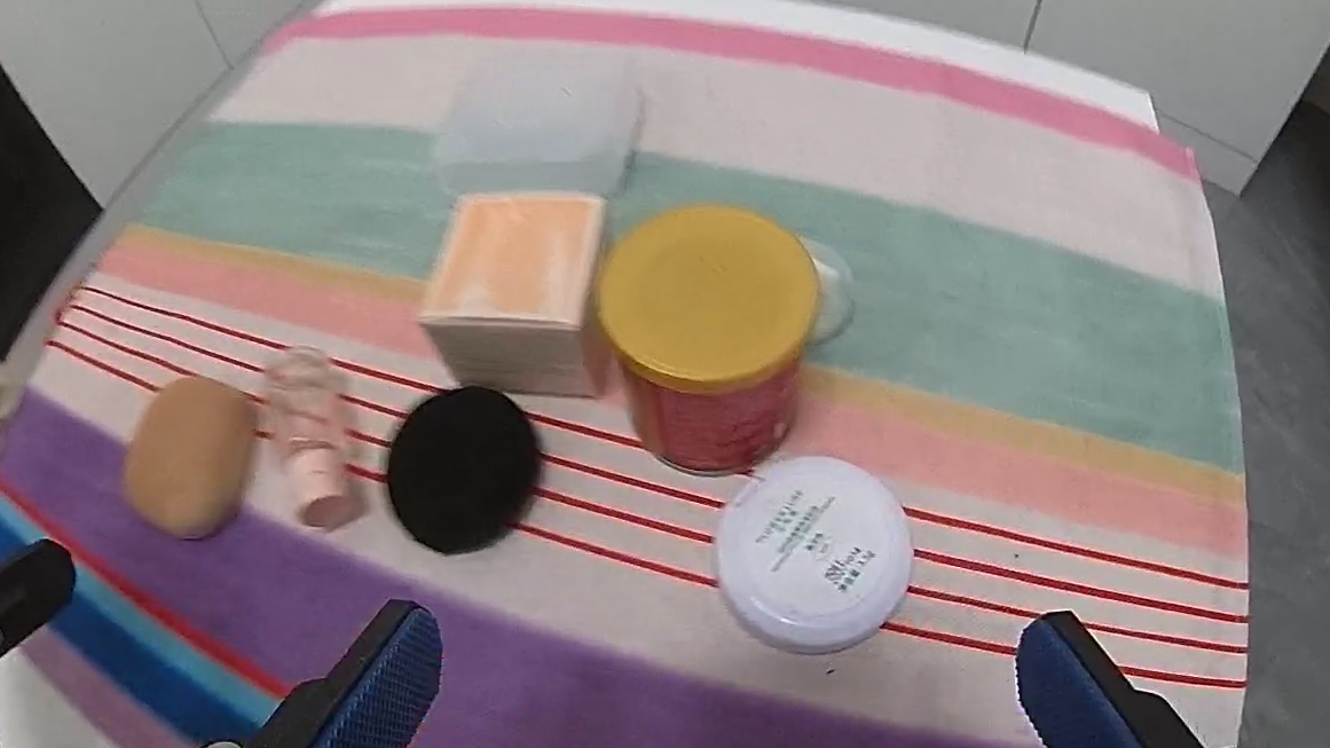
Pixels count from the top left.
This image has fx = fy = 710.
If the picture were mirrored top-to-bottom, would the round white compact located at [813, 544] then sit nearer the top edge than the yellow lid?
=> yes
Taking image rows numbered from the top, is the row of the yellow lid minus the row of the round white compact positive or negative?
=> negative
